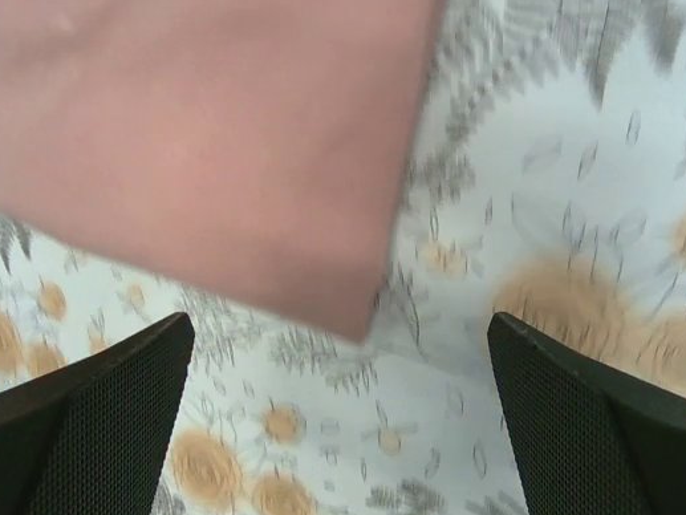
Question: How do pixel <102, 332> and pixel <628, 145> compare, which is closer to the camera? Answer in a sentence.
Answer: Pixel <628, 145> is nearer.

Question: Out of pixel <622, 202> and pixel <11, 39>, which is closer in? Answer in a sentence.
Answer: Pretty sure it's pixel <622, 202>.

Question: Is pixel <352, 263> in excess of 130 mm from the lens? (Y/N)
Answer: Y

